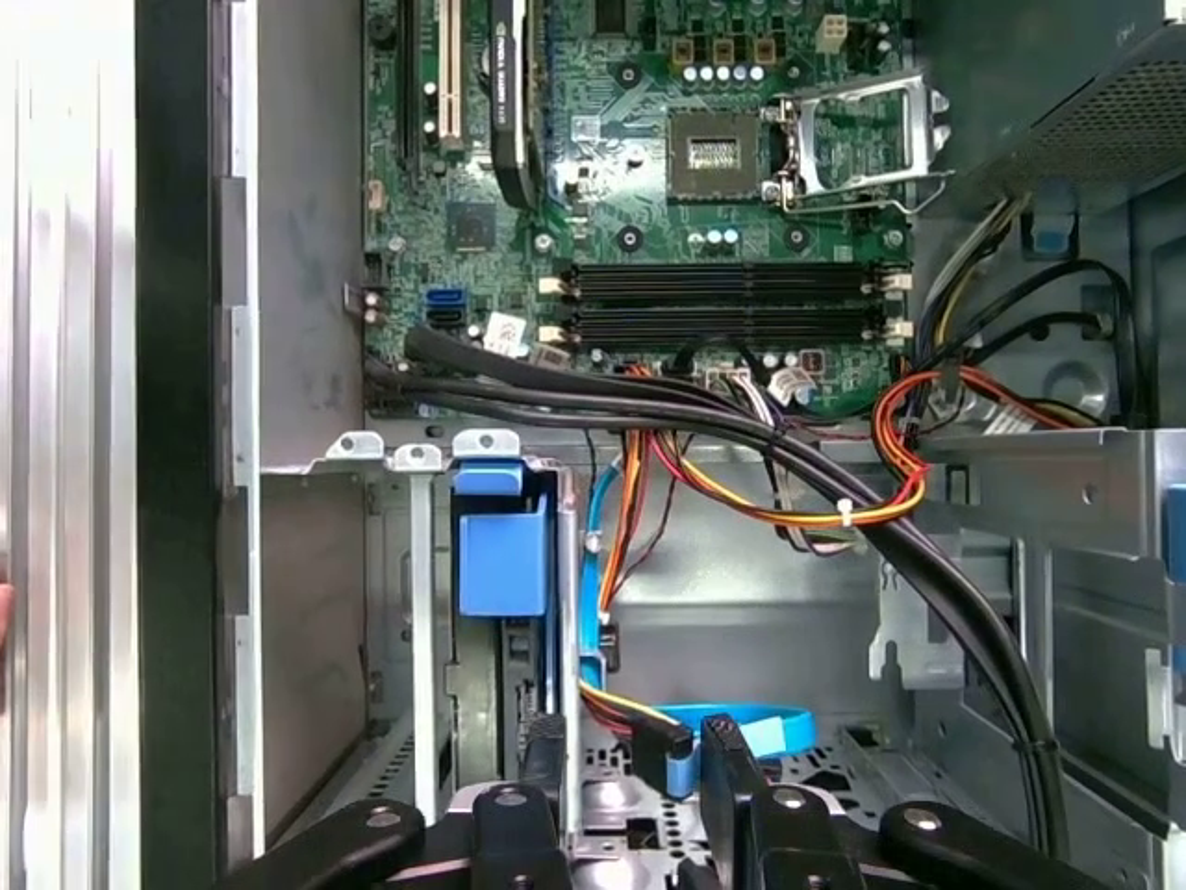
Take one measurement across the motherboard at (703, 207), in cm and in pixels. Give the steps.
Actual size ≈ 24.0 cm
Endpoints: (365, 207), (899, 207)
Apparent size = 899 - 365 = 534 px
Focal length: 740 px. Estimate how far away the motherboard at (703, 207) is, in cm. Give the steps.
Depth = focal length · actual size / apparent size = 740 · 24.0 / 534 = 33.3 cm
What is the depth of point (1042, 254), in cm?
33.5
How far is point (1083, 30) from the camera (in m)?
0.219
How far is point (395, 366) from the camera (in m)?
0.328
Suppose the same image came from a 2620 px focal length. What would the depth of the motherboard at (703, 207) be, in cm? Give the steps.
Depth = focal length · actual size / apparent size = 2620 · 24.0 / 534 = 117.8 cm
